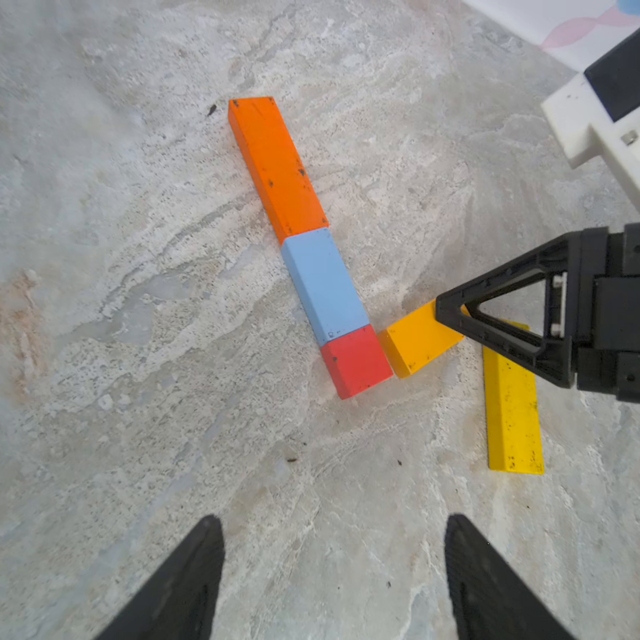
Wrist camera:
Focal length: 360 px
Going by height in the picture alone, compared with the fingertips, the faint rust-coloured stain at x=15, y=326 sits higher.
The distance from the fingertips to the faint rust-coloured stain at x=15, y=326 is 6 inches.
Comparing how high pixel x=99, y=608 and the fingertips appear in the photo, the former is lower.
